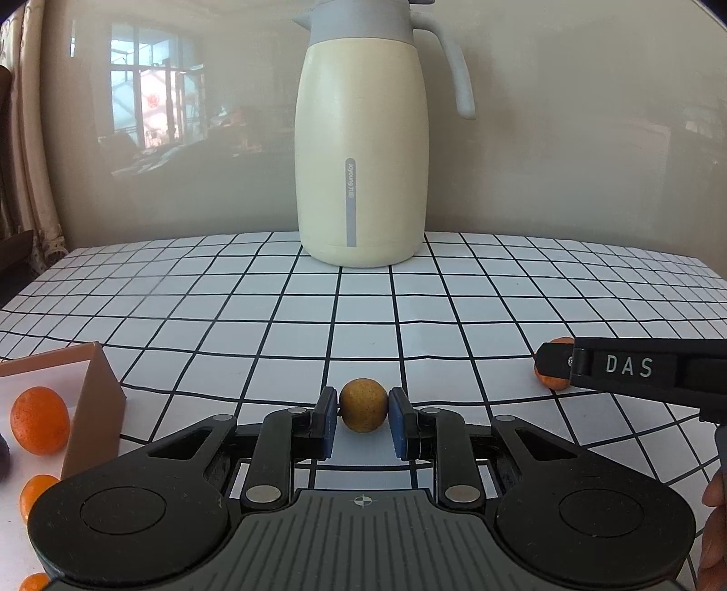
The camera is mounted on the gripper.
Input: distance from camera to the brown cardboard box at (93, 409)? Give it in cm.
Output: 12.4 centimeters.
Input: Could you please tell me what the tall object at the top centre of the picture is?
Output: A cream jug with a grey handle
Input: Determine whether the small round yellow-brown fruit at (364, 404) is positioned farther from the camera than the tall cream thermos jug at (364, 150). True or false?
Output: False.
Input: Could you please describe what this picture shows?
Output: A black gripper is around a small round yellow-brown fruit on a white surface with black grid lines, with a cream jug behind it, another small round fruit to the right and a box of round orange items to the left.
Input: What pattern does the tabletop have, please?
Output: A grid of black lines on white
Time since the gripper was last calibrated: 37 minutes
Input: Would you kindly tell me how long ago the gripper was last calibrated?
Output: The gripper was last calibrated 37 minutes ago.
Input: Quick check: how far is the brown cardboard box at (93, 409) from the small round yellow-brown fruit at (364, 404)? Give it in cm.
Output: 13.5 centimeters.
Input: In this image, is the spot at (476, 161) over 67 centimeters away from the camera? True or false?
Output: False.
